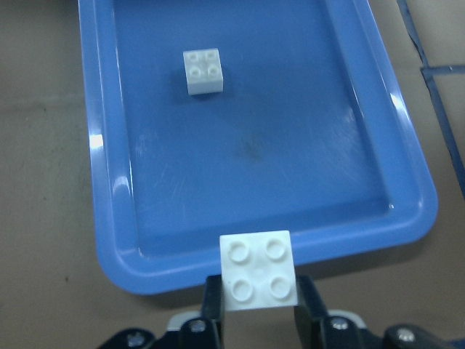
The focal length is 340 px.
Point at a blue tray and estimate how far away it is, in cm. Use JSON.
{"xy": [306, 148], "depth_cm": 30.2}
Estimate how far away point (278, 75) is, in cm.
32.2
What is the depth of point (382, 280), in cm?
27.3
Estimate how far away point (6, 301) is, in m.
0.252
